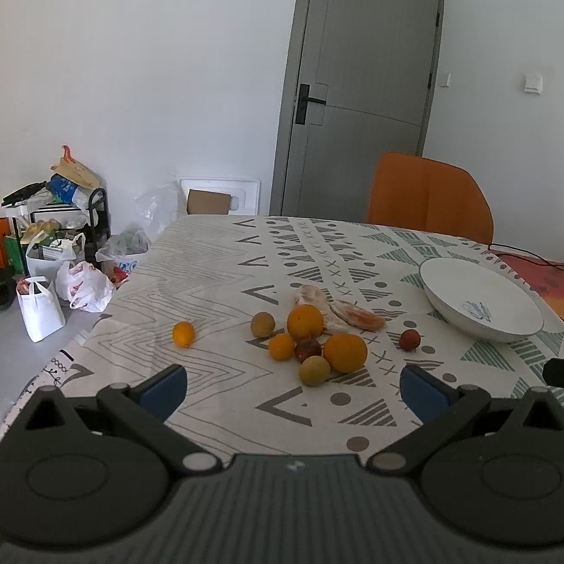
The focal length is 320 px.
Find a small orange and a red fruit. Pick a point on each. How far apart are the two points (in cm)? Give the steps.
Small orange: pixel (304, 322), depth ≈ 32.3 cm
Red fruit: pixel (410, 338), depth ≈ 33.5 cm
Difference across the image ≈ 11.8 cm
Depth difference = 33.5 - 32.3 = 1.2 cm
Straight-line distance = √(difference across the image² + depth difference²) = √(11.8² + 1.2²) = 11.9 cm
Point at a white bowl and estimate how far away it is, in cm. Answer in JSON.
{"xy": [473, 297], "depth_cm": 45.9}
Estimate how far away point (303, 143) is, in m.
1.687
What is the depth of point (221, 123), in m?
1.565
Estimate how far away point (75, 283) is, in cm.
129.5
